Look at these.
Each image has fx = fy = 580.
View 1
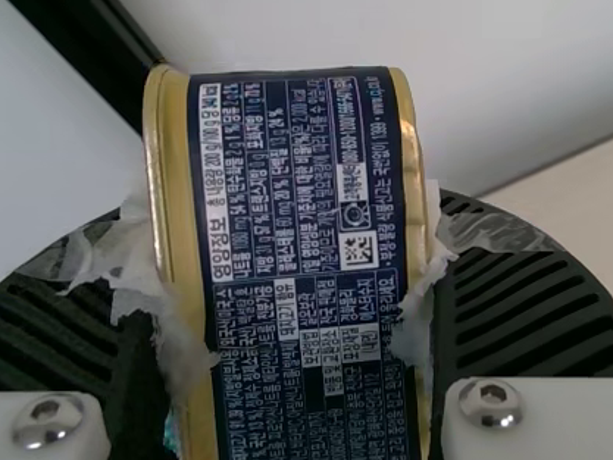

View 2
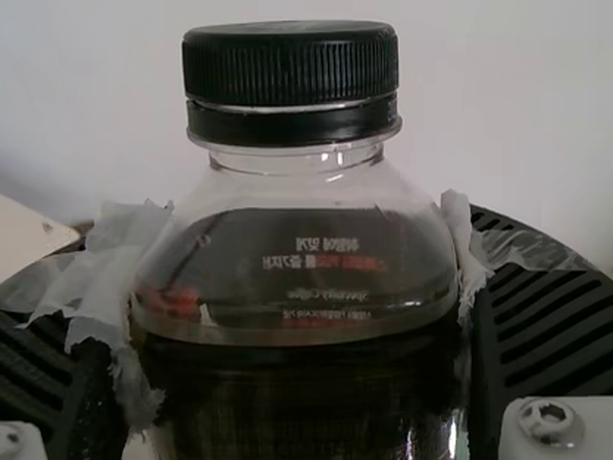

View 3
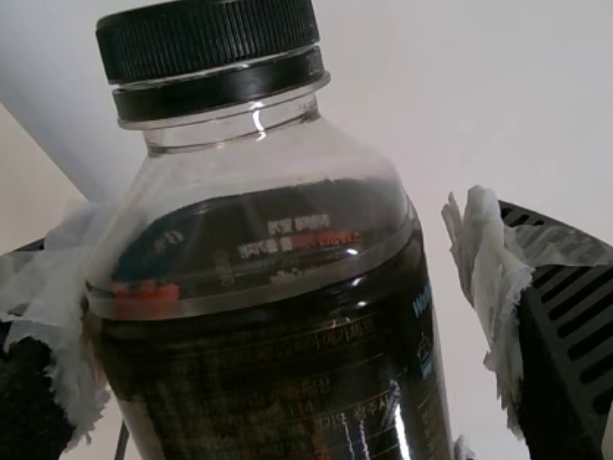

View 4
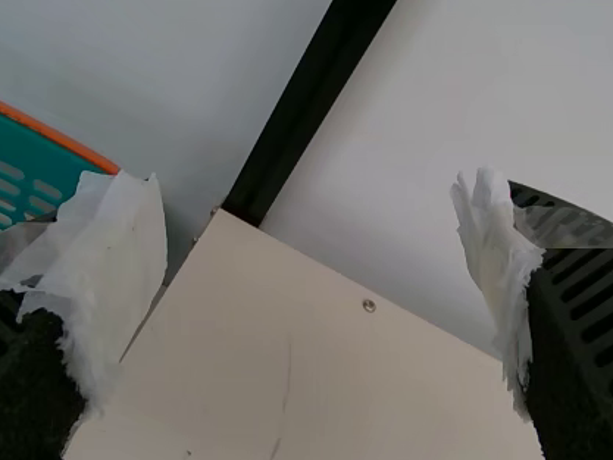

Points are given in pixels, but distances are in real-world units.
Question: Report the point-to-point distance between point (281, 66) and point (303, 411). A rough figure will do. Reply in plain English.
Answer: Approximately 11 in.

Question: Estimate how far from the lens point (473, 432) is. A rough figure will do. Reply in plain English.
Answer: Roughly 20 in from the viewpoint.

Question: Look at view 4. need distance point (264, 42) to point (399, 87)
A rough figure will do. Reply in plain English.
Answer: Straight line: 5 in.

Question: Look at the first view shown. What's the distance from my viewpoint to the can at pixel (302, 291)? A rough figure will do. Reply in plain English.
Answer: Depth: 4 in.

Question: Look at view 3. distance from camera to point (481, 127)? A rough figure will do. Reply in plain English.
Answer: It's roughly 23 in from the lens.

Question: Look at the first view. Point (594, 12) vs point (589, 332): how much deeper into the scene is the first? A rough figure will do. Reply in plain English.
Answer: By about 14 in.

